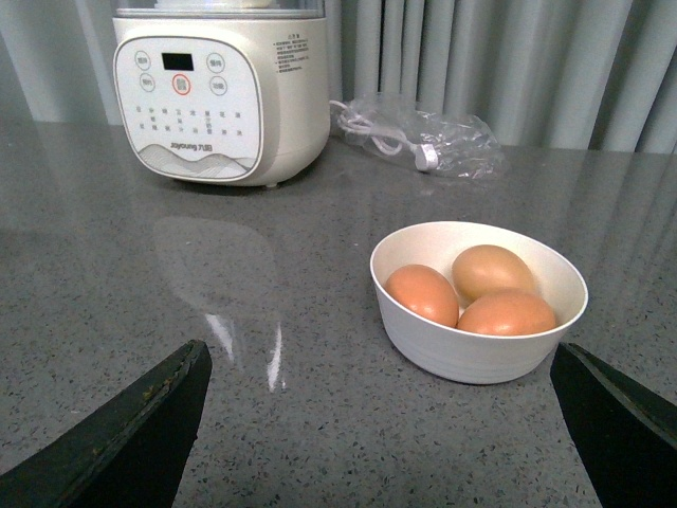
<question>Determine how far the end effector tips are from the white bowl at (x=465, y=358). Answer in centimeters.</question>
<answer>12.3 cm</answer>
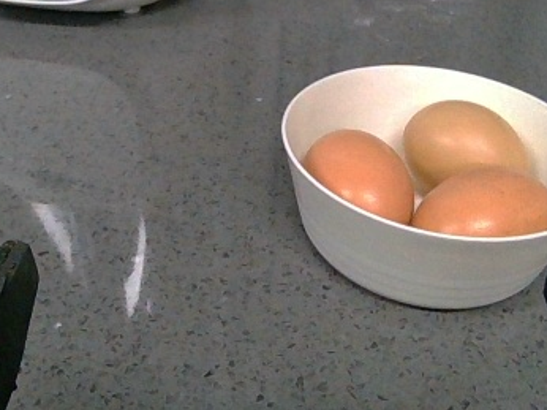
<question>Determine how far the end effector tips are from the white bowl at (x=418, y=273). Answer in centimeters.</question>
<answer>12.5 cm</answer>
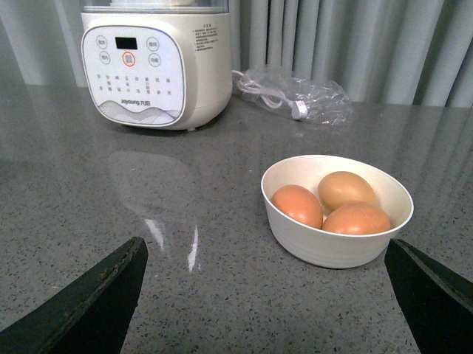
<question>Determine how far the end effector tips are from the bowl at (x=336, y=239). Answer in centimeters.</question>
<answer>11.3 cm</answer>
